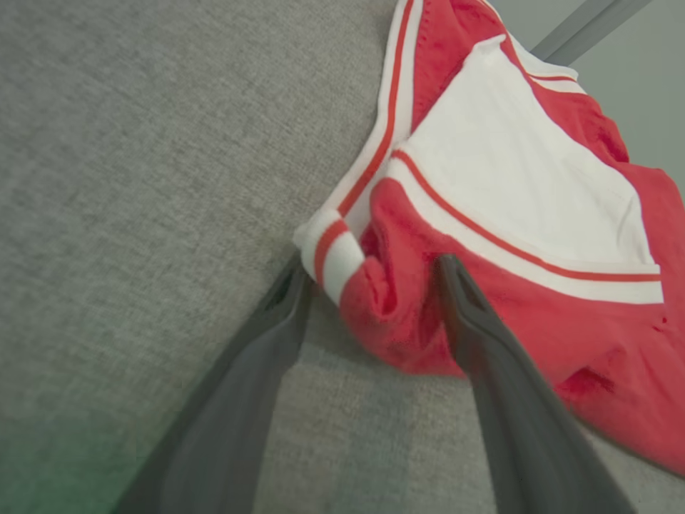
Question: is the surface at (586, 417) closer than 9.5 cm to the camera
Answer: no

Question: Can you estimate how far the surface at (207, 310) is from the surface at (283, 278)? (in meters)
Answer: Approximately 0.019 m.

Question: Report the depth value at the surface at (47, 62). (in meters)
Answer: Maybe 0.080 m.

